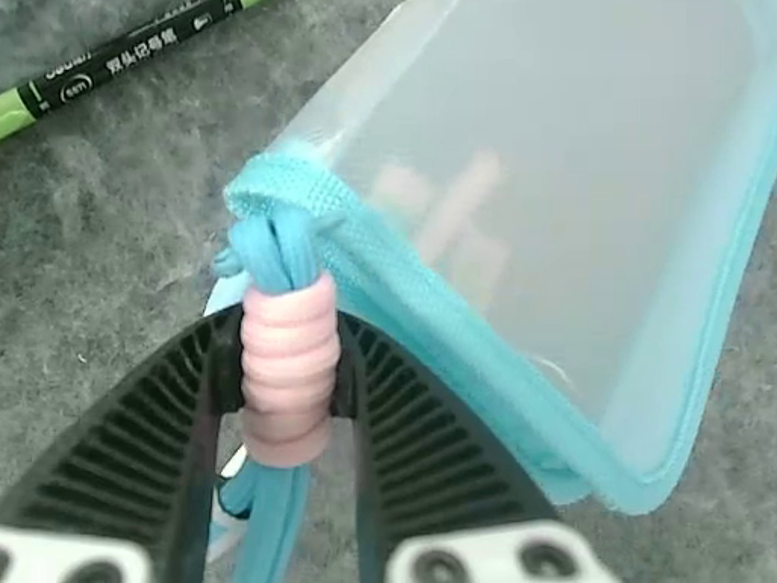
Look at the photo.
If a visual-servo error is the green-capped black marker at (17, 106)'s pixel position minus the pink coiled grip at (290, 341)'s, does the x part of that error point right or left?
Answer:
left
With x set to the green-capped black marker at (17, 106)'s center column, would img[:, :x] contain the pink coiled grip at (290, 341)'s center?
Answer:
no
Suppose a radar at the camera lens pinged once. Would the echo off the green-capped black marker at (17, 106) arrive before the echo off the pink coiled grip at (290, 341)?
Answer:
no
